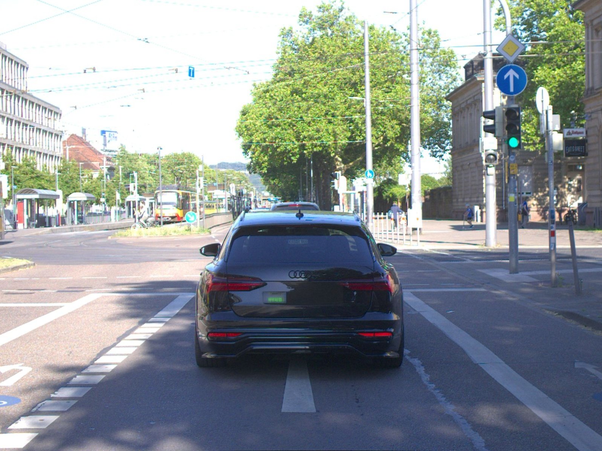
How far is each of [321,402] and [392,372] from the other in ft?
4.00

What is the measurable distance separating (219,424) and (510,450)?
6.80ft

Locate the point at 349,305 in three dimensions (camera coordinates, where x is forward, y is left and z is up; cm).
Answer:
(1052, -40, -65)

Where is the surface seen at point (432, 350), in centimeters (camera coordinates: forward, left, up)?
(1312, -134, -127)

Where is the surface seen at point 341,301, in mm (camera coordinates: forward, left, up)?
(10437, -328, -613)

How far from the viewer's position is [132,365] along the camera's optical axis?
12.0 m

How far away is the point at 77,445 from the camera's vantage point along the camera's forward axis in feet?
26.7

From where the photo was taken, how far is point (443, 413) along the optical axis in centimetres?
946

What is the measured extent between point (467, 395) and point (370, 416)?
124 cm

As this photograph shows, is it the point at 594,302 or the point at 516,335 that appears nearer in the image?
the point at 516,335

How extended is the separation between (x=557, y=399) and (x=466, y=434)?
164cm

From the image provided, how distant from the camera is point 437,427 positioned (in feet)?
29.0

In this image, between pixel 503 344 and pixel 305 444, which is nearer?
pixel 305 444

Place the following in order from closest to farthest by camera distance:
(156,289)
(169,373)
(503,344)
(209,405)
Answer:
1. (209,405)
2. (169,373)
3. (503,344)
4. (156,289)

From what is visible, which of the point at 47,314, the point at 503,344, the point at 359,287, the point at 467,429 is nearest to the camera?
the point at 467,429

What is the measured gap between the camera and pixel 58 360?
1242cm

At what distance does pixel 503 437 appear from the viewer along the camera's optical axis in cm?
849

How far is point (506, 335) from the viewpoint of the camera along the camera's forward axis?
574 inches

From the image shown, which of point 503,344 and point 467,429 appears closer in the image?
point 467,429

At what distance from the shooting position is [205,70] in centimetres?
3833

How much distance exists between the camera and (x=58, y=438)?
27.5 feet

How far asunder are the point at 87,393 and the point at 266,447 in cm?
264

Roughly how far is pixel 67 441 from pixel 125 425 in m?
0.71
